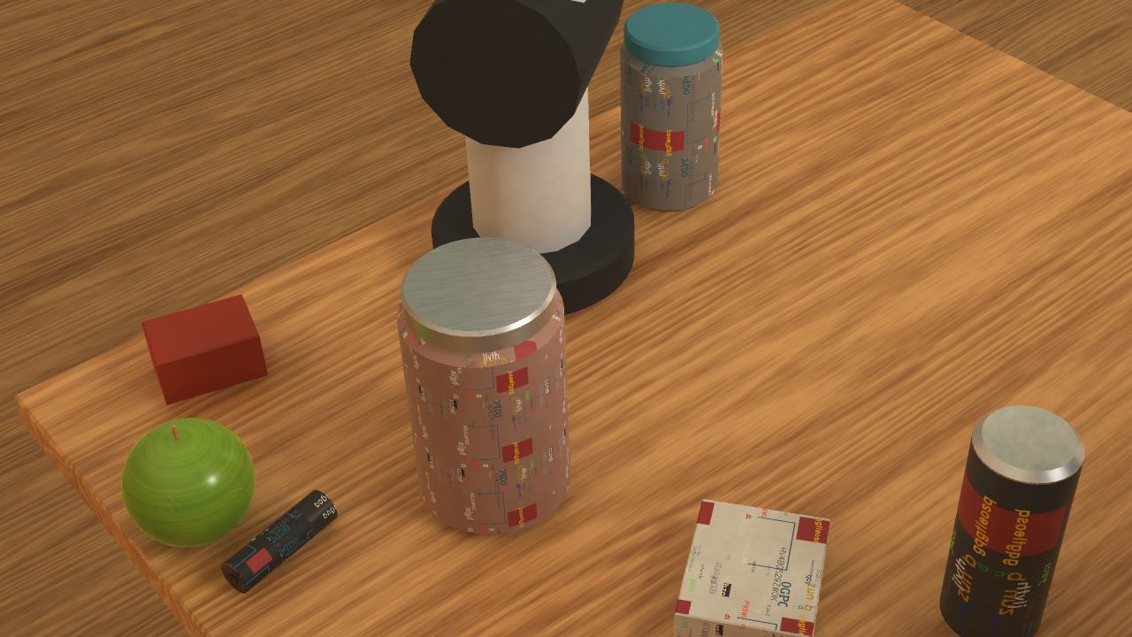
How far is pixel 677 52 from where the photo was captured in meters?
1.022

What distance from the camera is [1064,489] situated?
72.8cm

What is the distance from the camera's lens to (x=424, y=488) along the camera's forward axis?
0.881 metres

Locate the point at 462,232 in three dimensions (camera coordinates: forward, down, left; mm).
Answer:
(1042, -59, 70)

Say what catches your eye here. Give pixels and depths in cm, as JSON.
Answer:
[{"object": "jar", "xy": [486, 384], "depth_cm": 79.7}, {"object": "block", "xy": [204, 349], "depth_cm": 95.7}]

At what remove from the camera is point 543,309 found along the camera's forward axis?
31.27 inches

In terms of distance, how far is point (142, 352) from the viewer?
1.011 metres

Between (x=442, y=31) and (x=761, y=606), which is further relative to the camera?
(x=442, y=31)

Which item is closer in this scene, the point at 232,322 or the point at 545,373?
the point at 545,373

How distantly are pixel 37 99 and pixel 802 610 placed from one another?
2205 mm

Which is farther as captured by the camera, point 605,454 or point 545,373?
point 605,454

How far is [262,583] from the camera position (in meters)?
0.857

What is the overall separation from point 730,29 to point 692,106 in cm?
177.7

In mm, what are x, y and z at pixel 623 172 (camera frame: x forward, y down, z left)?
(1110, -106, -42)

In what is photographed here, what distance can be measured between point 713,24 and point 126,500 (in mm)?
496

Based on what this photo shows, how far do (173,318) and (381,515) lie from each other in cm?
20.4

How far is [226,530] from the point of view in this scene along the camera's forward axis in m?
0.860

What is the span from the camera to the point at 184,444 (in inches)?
33.32
